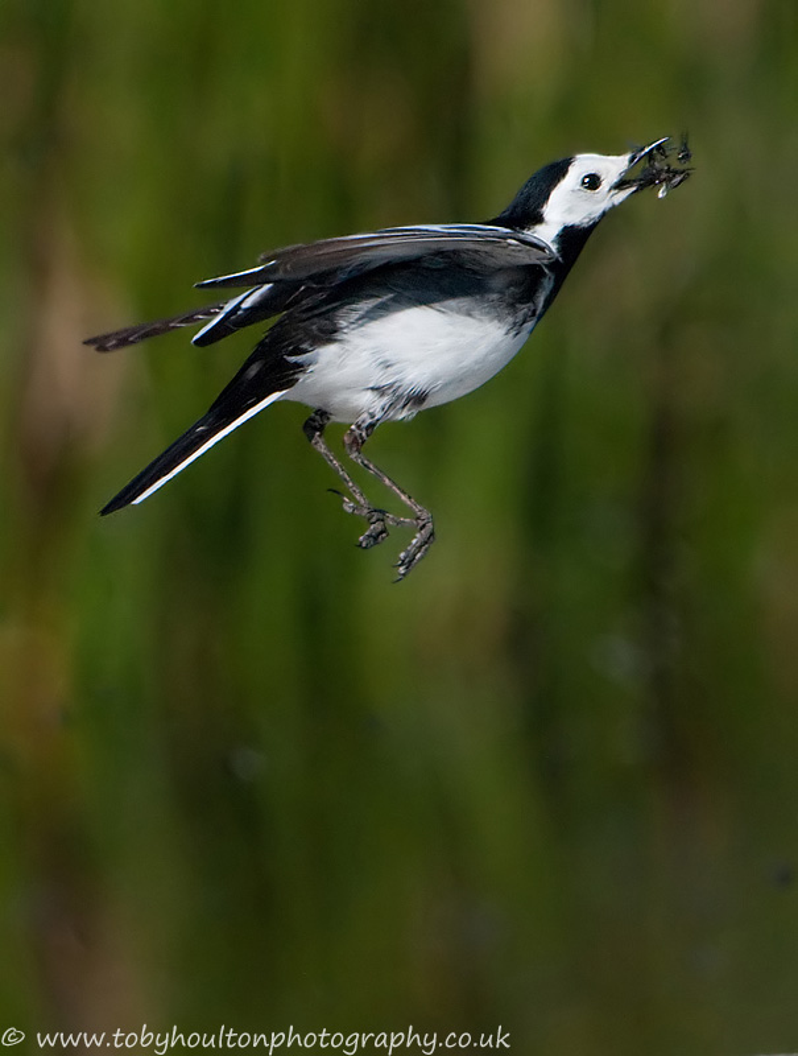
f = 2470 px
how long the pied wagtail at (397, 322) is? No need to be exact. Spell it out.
one hundred seventy-five millimetres

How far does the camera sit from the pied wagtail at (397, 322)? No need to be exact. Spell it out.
six hundred thirty-seven millimetres

